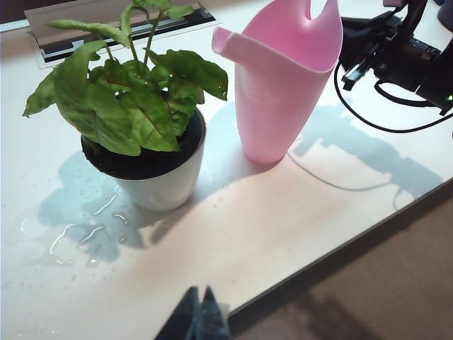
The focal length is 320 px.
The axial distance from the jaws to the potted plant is seven inches.
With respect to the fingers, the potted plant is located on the left.
